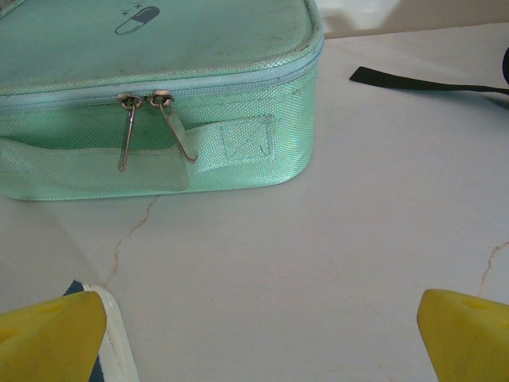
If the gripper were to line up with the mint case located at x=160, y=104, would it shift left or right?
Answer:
Left
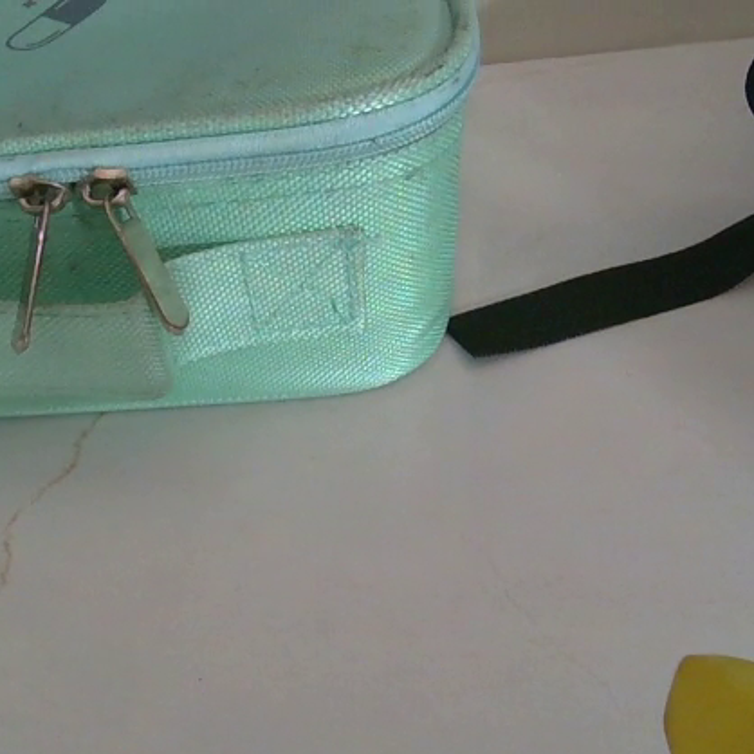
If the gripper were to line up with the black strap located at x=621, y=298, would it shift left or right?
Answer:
Right
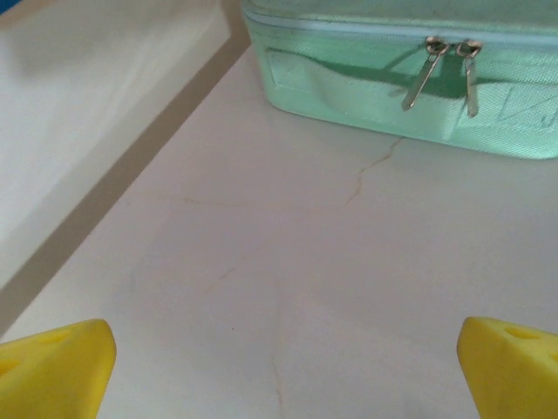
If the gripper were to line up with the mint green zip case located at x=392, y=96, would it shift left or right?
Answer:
Right
